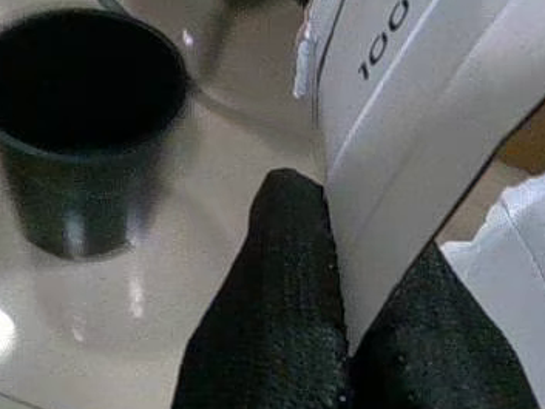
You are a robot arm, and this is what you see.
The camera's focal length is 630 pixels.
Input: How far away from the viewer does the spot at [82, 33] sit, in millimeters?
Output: 789 mm
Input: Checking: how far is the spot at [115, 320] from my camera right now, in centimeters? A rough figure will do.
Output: 83 cm
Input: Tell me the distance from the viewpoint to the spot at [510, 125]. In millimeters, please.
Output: 57 mm
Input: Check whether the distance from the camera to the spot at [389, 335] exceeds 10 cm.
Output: no
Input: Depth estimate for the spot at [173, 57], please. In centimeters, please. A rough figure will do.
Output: 76 cm
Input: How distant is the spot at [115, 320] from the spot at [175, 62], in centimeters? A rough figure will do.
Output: 34 cm
